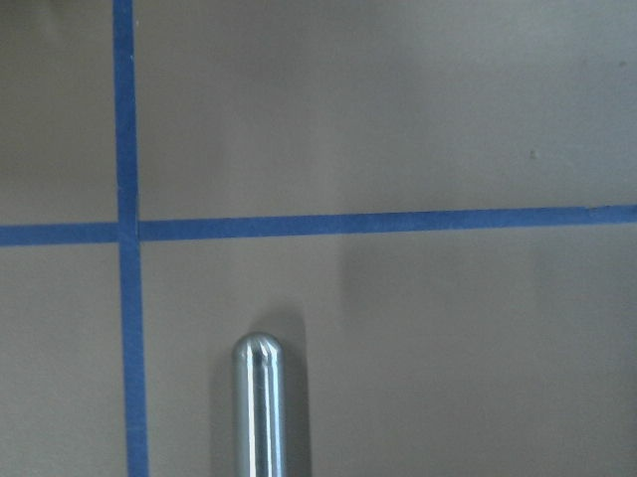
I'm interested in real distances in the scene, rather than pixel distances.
the spot at pixel 156,414–the spot at pixel 470,182 distance	0.191 m.
distance from the spot at pixel 295,187 to the spot at pixel 266,354	0.081 m.
depth reading for the spot at pixel 156,414	0.218 m.
depth to the spot at pixel 497,283	0.235 m.
viewer distance to the spot at pixel 319,248	0.228 m.
the spot at pixel 470,182 depth value	0.235 m.
the spot at pixel 187,54 camera distance	0.226 m.
